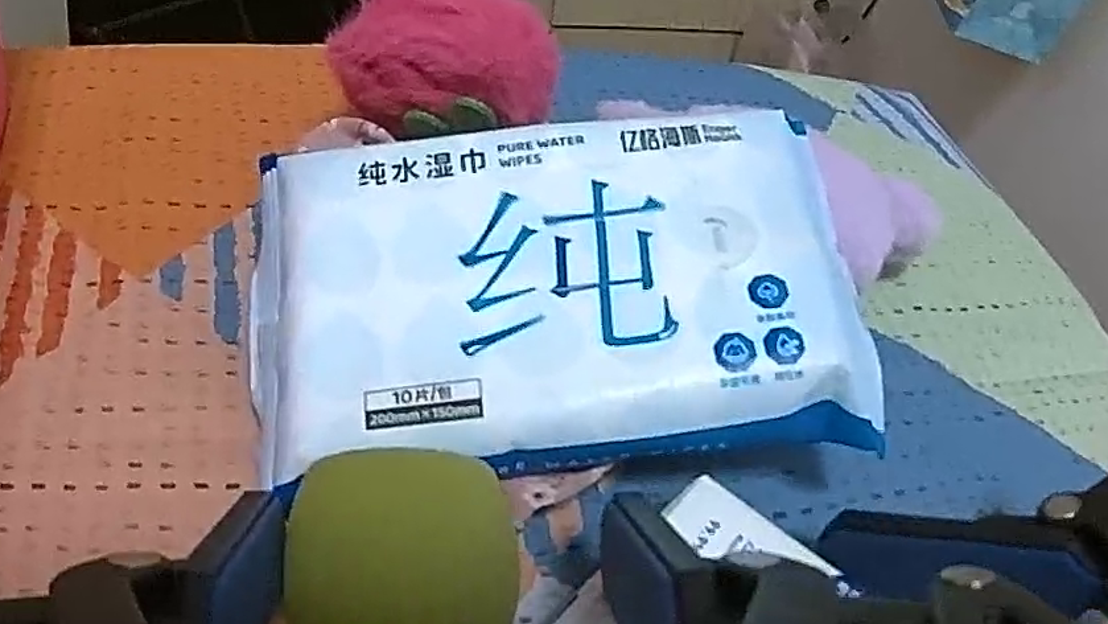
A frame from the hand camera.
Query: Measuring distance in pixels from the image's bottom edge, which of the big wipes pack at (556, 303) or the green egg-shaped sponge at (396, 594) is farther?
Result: the big wipes pack
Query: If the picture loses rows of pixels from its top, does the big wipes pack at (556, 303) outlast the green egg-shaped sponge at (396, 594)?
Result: no
